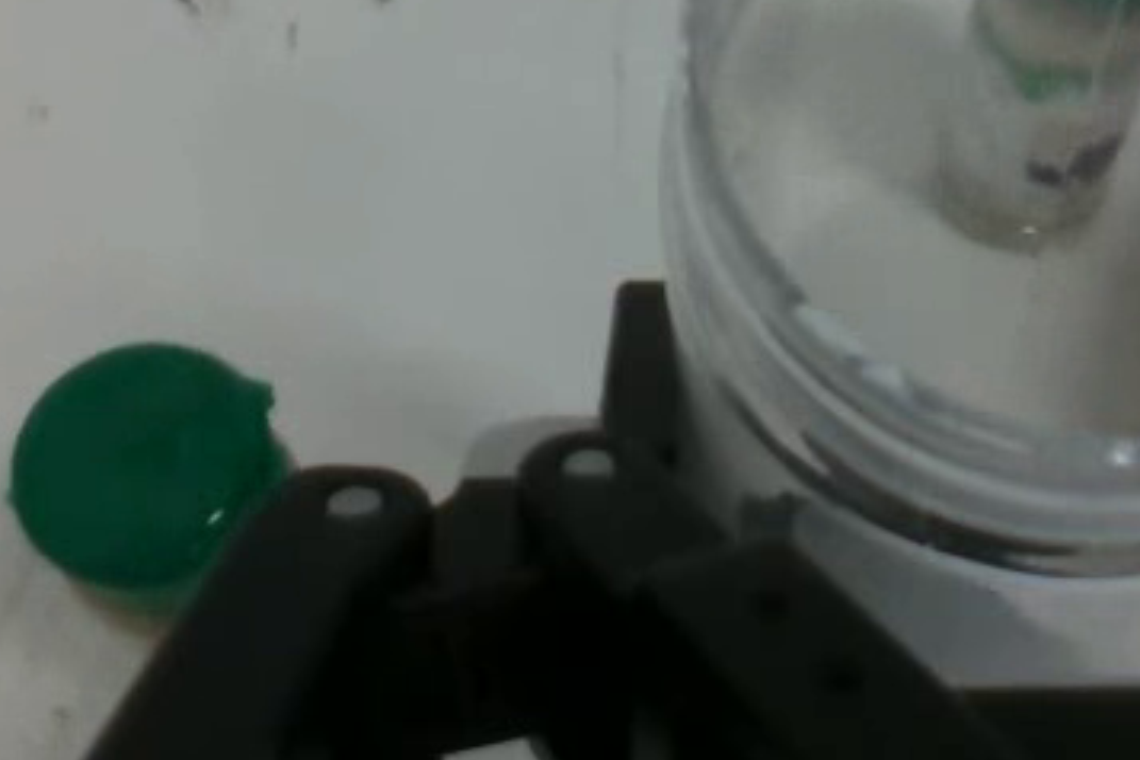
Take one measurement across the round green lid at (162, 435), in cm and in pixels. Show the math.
Real size ≈ 3.6 cm
Opposite edges: (56, 567), (223, 361)
Size in pixels = sqrt((223 - 56)^2 + (567 - 361)^2) = 265 px
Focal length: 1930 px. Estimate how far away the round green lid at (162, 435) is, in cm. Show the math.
Depth = focal length * real size / size in pixels = 1930 * 3.6 / 265 = 26.2 cm
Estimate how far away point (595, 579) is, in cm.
13.1
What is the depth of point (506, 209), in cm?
40.9
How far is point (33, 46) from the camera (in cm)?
42.8
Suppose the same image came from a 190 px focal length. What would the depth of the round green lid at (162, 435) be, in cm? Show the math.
Depth = focal length * real size / size in pixels = 190 * 3.6 / 265 = 2.6 cm
